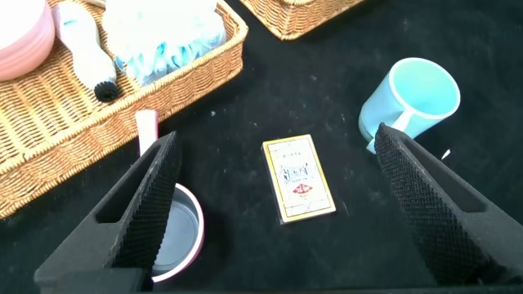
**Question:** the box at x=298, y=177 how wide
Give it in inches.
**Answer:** 2.4 inches.

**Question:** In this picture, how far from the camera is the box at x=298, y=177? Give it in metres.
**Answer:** 0.304 metres.

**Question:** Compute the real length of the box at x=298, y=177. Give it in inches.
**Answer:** 3.8 inches.

